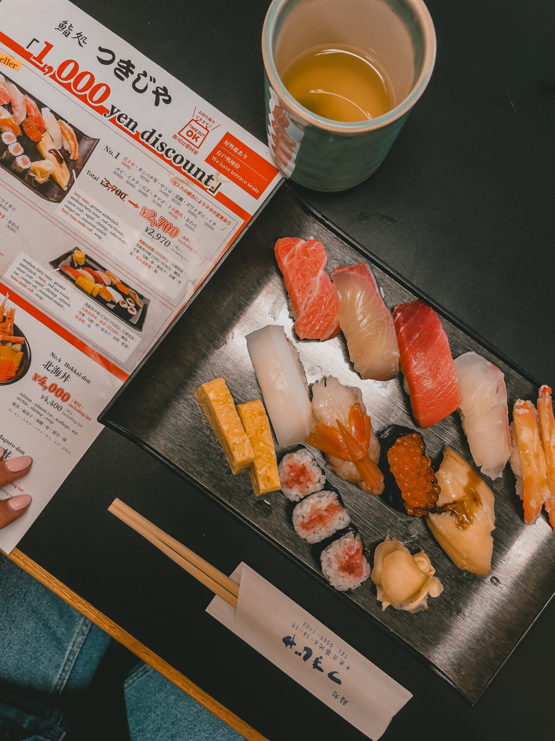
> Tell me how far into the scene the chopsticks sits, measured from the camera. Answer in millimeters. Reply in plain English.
In this image, the depth of the chopsticks is roughly 302 mm.
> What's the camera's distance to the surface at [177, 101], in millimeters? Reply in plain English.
The depth at the surface at [177, 101] is 312 mm.
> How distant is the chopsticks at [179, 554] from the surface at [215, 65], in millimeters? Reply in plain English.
The real-world distance between the surface at [215, 65] and the chopsticks at [179, 554] is approximately 300 mm.
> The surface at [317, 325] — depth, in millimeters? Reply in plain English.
The surface at [317, 325] has a depth from the camera of 304 mm.
